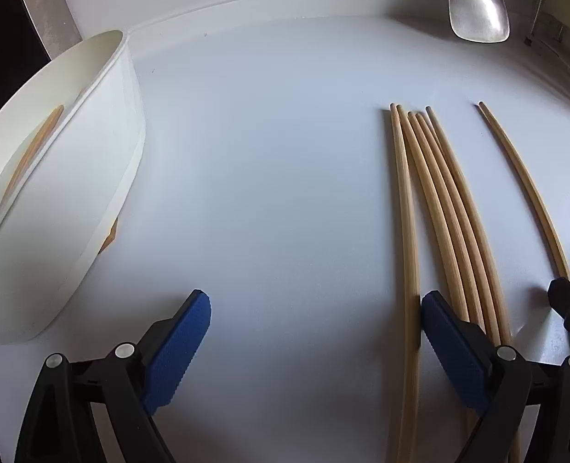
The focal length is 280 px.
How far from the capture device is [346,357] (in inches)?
4.26

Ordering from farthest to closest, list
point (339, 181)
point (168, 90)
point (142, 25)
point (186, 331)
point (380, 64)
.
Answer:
point (142, 25), point (168, 90), point (380, 64), point (339, 181), point (186, 331)

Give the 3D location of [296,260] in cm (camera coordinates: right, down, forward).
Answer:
(0.5, 1.3, 13.3)

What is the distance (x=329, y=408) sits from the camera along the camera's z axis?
9.9 cm

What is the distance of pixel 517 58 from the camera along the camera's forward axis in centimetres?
21.0

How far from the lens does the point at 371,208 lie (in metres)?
0.140

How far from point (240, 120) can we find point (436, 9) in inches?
12.54

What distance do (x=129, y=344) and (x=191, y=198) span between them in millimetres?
101

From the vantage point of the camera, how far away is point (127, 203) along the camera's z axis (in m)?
0.167

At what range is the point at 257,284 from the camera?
130 mm

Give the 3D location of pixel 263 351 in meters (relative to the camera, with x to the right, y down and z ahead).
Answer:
(-0.010, 0.052, 0.114)

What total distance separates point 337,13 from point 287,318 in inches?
13.89

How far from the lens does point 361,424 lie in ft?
0.305

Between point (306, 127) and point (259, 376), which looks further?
point (306, 127)

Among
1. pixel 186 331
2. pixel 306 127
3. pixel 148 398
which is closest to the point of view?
pixel 148 398

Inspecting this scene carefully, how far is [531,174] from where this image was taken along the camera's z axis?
0.442ft

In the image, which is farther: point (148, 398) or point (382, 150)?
point (382, 150)

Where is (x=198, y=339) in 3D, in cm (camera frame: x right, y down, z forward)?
(-3.5, 4.3, 10.4)

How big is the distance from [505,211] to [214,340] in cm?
16.9

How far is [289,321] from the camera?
11.9cm

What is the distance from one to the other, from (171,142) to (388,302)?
0.576 feet

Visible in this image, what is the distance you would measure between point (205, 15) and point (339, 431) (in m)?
0.414
